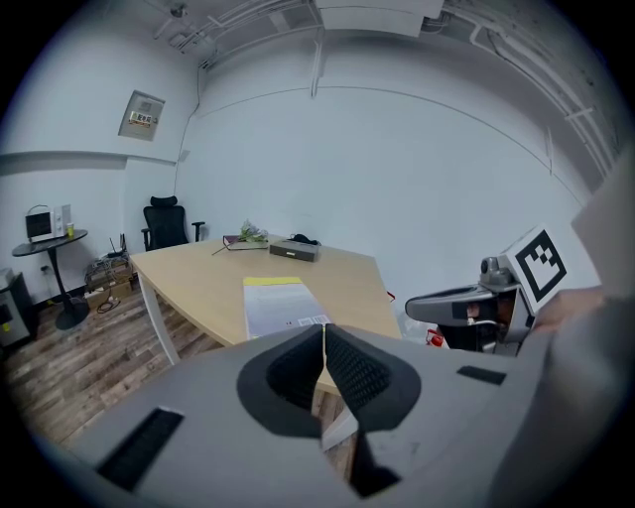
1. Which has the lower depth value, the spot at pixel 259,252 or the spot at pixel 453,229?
spot at pixel 259,252
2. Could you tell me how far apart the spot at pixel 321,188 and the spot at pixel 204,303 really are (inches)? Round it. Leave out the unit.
41
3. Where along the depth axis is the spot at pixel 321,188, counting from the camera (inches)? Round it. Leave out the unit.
43
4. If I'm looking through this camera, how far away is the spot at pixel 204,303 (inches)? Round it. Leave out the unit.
12
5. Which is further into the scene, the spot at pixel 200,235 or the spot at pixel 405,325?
spot at pixel 200,235
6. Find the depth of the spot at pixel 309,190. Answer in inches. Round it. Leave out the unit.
44
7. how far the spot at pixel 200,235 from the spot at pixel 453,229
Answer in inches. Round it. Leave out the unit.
98
